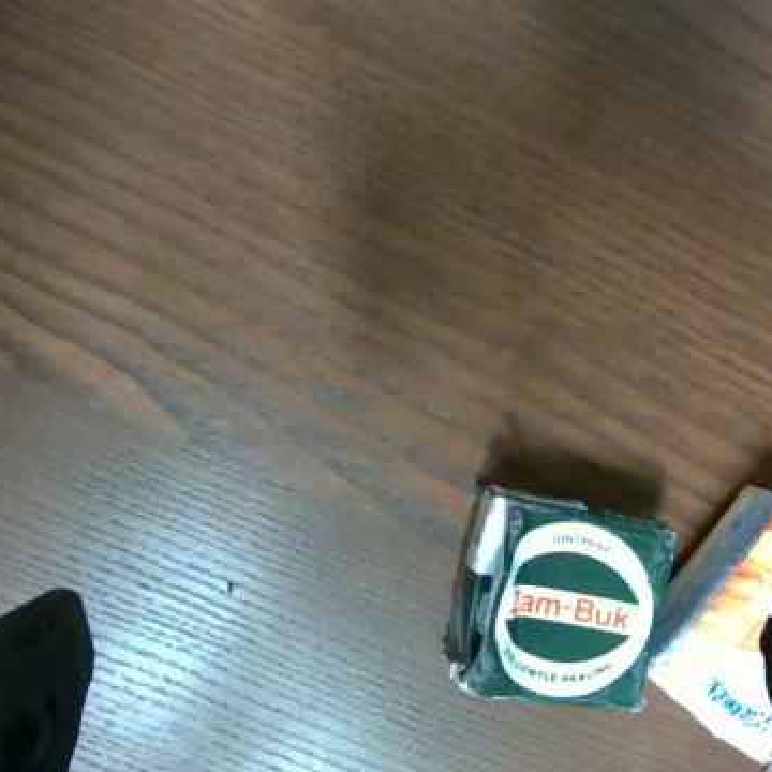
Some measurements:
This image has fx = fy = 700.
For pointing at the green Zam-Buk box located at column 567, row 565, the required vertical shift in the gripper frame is down.
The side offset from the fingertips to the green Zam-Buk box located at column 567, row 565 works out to 4.6 centimetres to the right.
